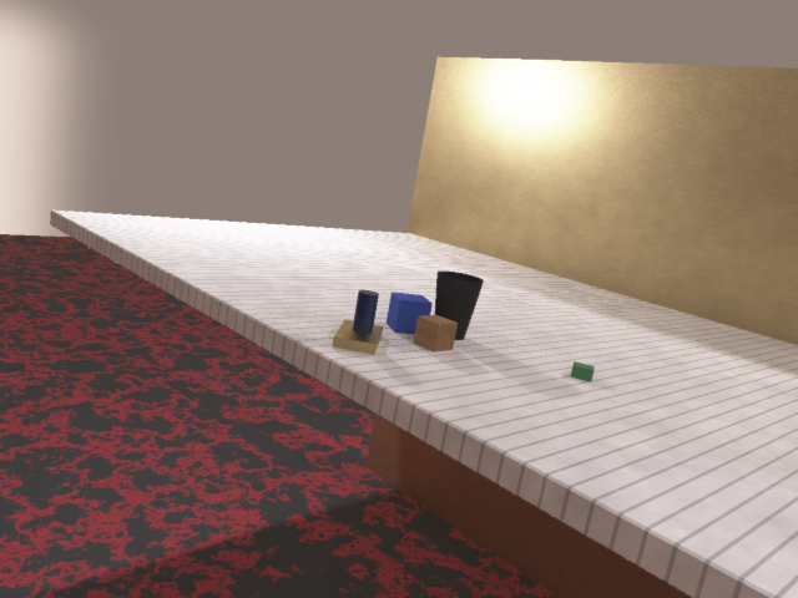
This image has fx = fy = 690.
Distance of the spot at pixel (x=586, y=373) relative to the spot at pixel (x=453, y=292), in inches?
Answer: 7.4 inches
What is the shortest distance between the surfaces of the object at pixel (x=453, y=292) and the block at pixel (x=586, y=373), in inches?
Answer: 5.6 inches
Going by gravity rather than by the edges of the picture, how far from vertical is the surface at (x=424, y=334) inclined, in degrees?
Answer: 0°
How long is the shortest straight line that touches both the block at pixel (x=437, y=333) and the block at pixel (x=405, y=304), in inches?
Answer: 1.0 inches
